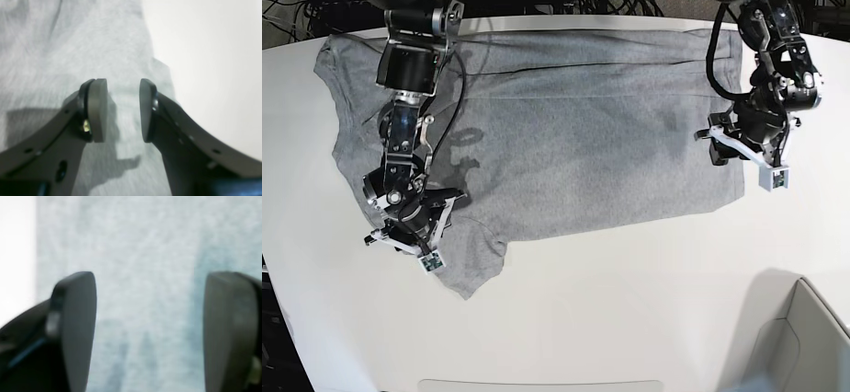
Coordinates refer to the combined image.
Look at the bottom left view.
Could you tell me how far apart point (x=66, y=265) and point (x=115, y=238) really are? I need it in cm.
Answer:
Roughly 3.7 cm in a straight line.
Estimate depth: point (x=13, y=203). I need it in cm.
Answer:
Approximately 22.1 cm.
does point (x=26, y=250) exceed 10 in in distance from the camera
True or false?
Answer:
False.
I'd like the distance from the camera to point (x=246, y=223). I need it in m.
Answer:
It's 0.211 m away.
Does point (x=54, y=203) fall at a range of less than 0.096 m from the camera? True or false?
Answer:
False.
